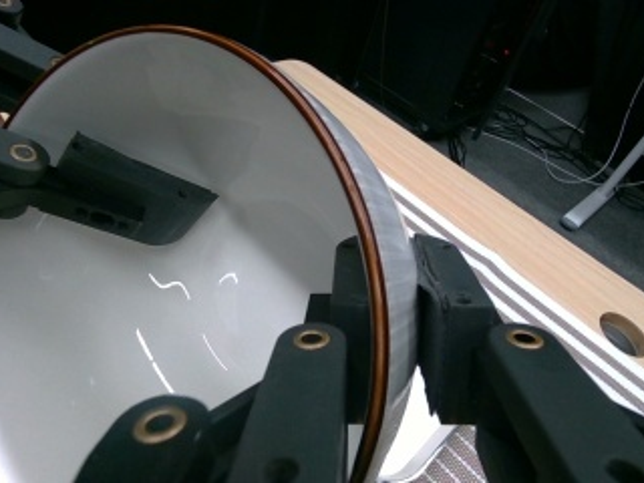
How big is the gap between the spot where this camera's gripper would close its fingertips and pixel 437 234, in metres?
0.344

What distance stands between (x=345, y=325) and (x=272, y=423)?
1.02 inches

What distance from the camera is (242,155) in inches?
4.97

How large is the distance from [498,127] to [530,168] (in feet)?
1.034

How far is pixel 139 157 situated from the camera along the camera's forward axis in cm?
12.8

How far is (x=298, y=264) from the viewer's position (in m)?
0.147

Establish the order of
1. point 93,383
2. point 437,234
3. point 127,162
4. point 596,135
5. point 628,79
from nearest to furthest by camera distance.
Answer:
point 127,162, point 93,383, point 437,234, point 628,79, point 596,135

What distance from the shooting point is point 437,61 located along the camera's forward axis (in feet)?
5.197

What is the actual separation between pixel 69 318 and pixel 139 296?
0.075 ft

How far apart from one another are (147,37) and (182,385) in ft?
0.406

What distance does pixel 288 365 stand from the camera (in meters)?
0.063

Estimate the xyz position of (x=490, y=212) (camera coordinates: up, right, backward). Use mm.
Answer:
(33, 193, -487)

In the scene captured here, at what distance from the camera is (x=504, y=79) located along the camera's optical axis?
60.05 inches

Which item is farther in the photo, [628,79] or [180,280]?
[628,79]

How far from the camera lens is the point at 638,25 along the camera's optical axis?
158.9cm

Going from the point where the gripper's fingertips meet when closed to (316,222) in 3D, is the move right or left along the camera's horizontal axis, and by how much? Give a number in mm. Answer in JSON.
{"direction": "left", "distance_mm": 19}

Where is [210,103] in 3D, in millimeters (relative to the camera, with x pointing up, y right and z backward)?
(34, -27, -110)

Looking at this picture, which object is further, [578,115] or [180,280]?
[578,115]

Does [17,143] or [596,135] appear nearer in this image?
[17,143]

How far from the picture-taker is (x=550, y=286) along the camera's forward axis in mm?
421

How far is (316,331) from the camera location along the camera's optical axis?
0.237ft

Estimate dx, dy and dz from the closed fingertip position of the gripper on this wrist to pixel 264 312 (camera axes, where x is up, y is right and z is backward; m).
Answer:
(-0.020, -0.038, -0.050)

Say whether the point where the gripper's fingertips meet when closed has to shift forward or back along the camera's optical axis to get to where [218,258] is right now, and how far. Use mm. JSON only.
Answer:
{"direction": "forward", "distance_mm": 53}

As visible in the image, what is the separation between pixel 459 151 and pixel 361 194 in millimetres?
1860

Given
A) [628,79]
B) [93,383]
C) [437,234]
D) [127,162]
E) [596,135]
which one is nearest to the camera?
[127,162]

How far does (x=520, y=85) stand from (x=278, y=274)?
2.332 metres

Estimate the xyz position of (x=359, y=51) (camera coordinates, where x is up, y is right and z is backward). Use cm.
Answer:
(73.9, 14.7, -168.8)
